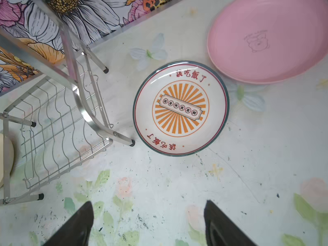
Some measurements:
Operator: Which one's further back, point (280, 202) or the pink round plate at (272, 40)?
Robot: pink round plate at (272, 40)
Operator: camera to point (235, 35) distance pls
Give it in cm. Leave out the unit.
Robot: 33.5
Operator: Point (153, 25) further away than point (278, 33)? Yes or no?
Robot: Yes.
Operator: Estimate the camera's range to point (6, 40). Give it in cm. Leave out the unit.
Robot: 12.3
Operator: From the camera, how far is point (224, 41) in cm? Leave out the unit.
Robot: 33.4
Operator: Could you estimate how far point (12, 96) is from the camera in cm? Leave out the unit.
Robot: 49.6
